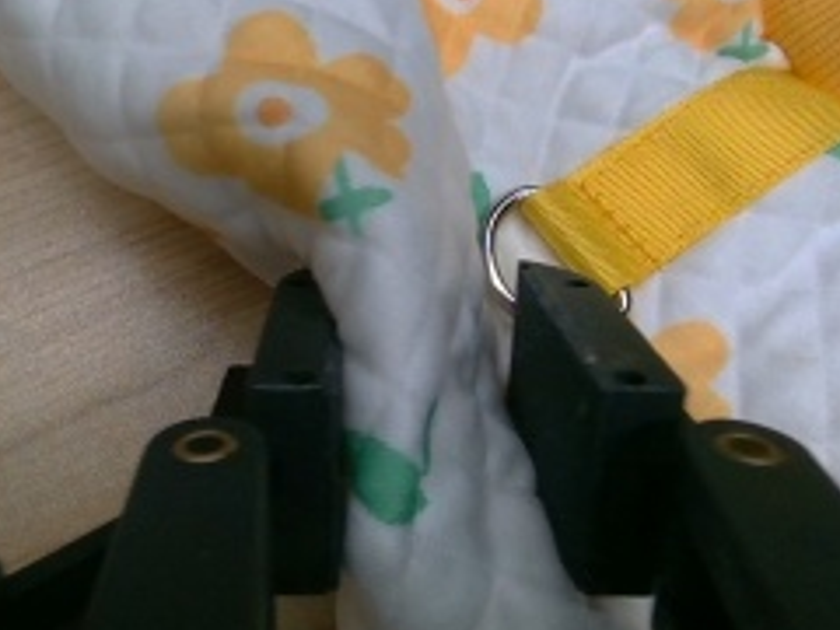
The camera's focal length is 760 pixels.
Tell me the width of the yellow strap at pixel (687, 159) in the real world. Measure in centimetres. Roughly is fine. 2 centimetres
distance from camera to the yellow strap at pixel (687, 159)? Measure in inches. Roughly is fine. 5 inches
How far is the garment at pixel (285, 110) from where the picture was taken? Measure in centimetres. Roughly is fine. 8 centimetres
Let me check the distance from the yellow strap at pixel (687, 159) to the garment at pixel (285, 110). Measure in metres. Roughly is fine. 0.07 metres
